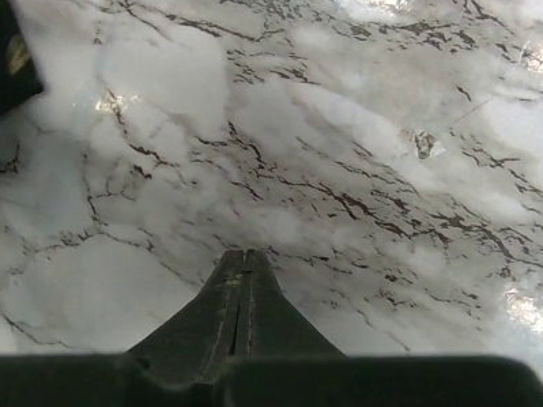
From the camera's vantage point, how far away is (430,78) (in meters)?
0.133

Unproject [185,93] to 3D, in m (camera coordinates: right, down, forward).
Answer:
(-0.025, -0.032, 0.154)

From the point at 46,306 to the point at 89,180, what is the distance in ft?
0.174

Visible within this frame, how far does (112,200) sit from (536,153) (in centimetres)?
12.3

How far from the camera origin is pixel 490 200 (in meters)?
0.136

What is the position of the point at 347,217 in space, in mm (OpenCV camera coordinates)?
(21, 4, 149)

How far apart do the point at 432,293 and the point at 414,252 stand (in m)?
0.013

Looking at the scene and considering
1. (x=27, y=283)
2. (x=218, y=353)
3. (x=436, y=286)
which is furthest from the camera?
(x=27, y=283)

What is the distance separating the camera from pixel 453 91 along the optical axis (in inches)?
5.21

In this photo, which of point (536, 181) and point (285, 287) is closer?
point (536, 181)

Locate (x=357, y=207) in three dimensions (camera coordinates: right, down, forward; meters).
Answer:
(0.024, 0.001, 0.147)

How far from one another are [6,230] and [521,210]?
16.6 centimetres

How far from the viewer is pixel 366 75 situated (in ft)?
0.452

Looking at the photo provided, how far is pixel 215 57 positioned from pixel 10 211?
0.095 meters

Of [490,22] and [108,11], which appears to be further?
[108,11]

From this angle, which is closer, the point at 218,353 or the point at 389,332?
the point at 218,353

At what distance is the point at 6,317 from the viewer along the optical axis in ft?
0.651

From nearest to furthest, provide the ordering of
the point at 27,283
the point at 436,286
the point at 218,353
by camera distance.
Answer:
the point at 218,353 < the point at 436,286 < the point at 27,283

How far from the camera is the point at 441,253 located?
0.471ft

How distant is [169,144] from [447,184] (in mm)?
80

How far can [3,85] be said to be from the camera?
0.546 ft

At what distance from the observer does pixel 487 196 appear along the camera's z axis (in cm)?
13.6

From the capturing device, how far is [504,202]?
0.445ft
